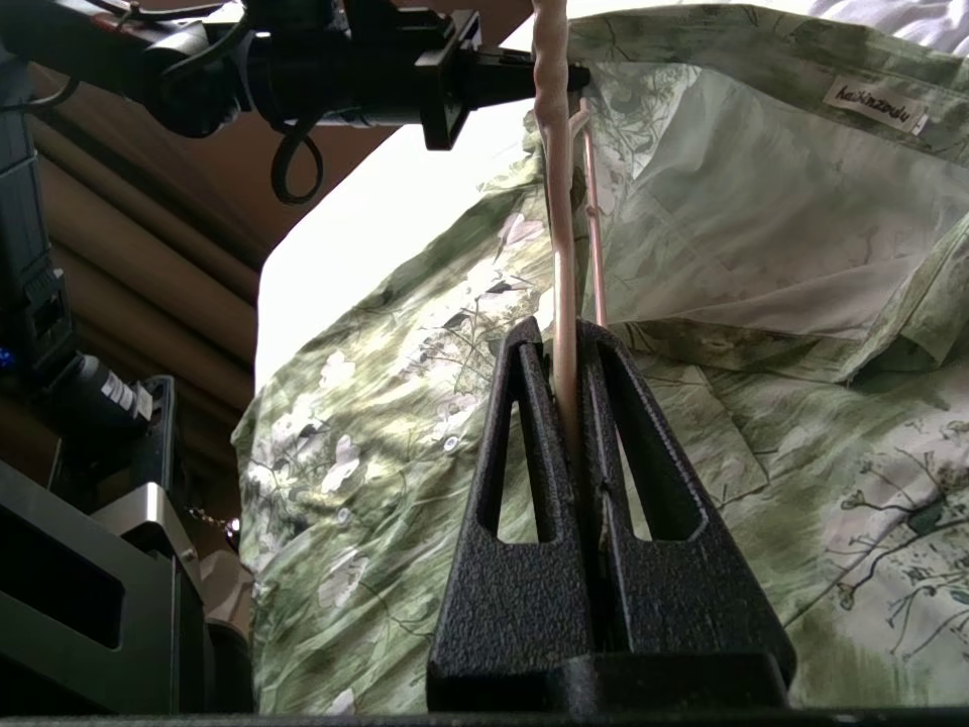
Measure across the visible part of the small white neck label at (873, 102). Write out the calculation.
Real span ≈ 5.2 cm
Opposite edges: (831, 87), (926, 121)
Span in pixels = √((926 − 831)² + (121 − 87)²) = 101 px
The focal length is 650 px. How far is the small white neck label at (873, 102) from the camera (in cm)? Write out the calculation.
Depth = focal length × real span ÷ span in pixels = 650 × 5.2 ÷ 101 = 33.5 cm
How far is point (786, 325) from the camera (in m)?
0.358
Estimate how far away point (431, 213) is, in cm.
68.9
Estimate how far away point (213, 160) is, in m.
1.451
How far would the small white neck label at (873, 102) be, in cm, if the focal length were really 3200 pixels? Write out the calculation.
Depth = focal length × real span ÷ span in pixels = 3200 × 5.2 ÷ 101 = 164.8 cm
